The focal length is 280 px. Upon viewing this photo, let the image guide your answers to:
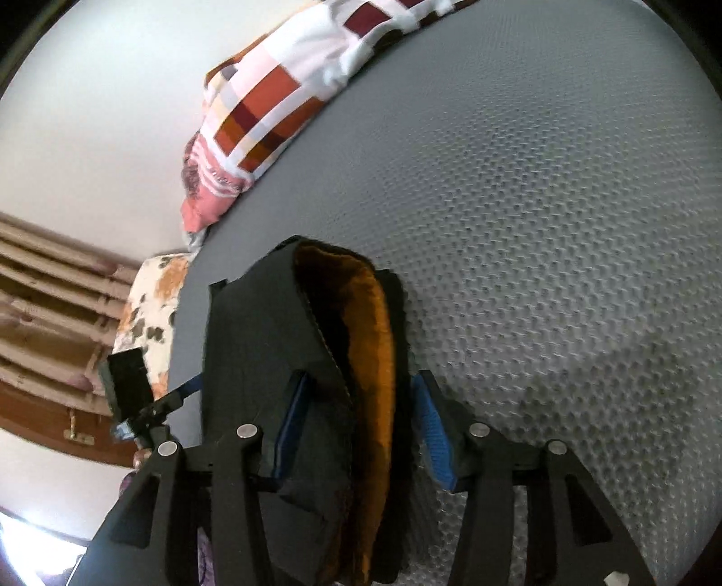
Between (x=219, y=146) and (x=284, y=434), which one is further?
(x=219, y=146)

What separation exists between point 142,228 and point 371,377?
1.114 metres

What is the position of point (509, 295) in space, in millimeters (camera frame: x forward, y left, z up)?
(110, -66, 5)

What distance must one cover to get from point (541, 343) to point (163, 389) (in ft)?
3.085

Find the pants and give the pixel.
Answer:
(253, 361)

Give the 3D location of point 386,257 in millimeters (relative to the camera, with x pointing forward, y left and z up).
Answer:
(169, -17, 30)

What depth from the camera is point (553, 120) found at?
100mm

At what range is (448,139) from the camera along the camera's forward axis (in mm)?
153

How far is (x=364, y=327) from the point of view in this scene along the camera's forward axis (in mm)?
134

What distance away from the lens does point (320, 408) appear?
10.9cm

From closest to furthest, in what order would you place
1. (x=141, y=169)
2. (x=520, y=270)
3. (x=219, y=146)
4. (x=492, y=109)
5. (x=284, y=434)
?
(x=284, y=434), (x=520, y=270), (x=492, y=109), (x=219, y=146), (x=141, y=169)

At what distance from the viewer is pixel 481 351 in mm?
114

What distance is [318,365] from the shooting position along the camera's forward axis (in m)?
0.111

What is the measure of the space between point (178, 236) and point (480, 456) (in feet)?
3.672

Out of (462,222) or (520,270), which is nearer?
(520,270)

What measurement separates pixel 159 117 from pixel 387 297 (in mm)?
698

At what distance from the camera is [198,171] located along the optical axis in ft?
1.385

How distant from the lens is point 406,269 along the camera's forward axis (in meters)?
0.155
